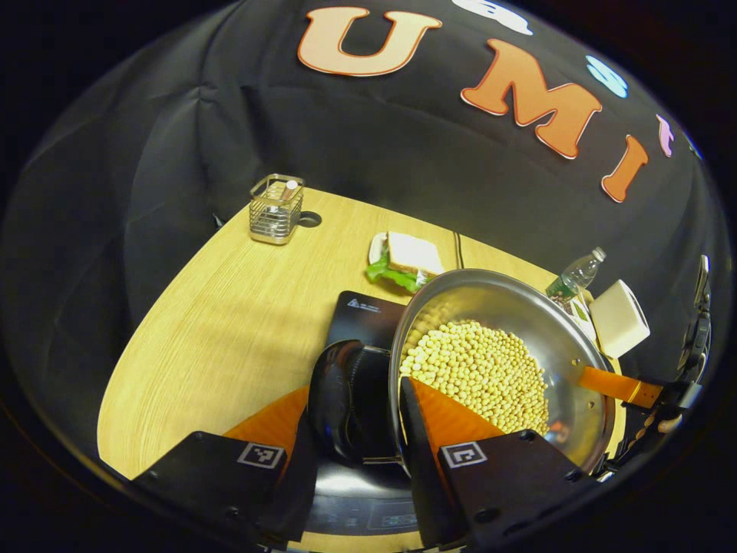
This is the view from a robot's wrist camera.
Question: How far away from the viewer does the black induction cooktop located at (365, 312) sit? [mm] Return JSON.
Answer: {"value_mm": 290}

Question: For this photo, is the plate located at (376, 249) or the steel pot located at (546, 339) closer to the camera? Return JSON.
Answer: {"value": "steel pot"}

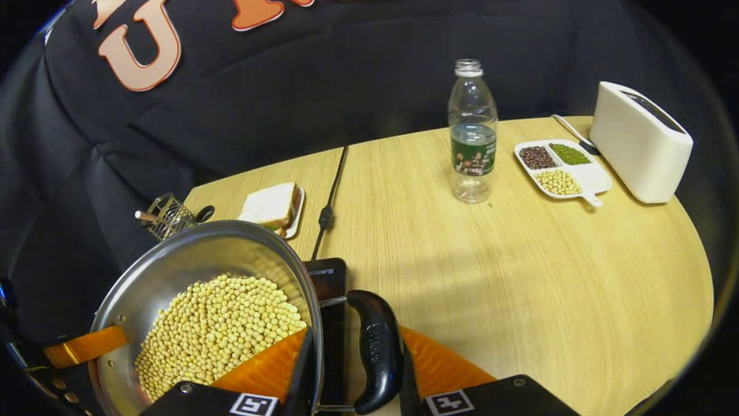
Question: How far away from the viewer does the black induction cooktop located at (332, 276) sit? [mm] Return JSON.
Answer: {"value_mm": 269}

Question: For this photo, is the wooden table located at (558, 284) or pixel (246, 82) closer to the camera? Return JSON.
Answer: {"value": "wooden table located at (558, 284)"}

